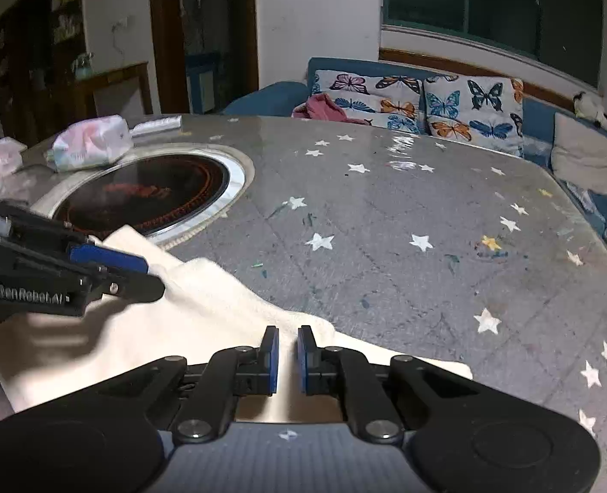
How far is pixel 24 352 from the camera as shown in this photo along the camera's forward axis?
136 millimetres

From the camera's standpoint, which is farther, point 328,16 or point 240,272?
point 328,16

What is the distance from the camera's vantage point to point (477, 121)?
1.48 m

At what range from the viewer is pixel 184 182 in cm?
36.6

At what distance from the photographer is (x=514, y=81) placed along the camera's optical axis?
1344 mm

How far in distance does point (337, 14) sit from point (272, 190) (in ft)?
6.15

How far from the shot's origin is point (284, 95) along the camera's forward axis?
4.707 feet

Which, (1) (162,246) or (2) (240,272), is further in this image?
(1) (162,246)

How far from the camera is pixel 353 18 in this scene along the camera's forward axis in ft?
5.19

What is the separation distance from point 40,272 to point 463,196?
39.5cm

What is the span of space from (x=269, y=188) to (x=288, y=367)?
23.0 centimetres

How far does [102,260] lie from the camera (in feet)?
0.57

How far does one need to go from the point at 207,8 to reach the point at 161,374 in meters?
4.35

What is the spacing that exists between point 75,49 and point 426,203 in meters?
3.44

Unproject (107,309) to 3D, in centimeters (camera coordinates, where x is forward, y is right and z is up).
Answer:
(17.5, -12.6, -4.0)

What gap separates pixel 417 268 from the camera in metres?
0.24

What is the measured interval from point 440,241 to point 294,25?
78.61 inches

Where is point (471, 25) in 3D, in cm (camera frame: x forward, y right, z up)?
(184.8, 137.7, 178.9)

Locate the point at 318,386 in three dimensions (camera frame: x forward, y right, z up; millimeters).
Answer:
(92, 5, -43)

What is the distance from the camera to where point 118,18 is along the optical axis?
1.76 m

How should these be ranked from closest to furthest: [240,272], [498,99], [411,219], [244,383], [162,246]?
[244,383], [240,272], [162,246], [411,219], [498,99]

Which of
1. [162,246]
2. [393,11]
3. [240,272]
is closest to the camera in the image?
[240,272]
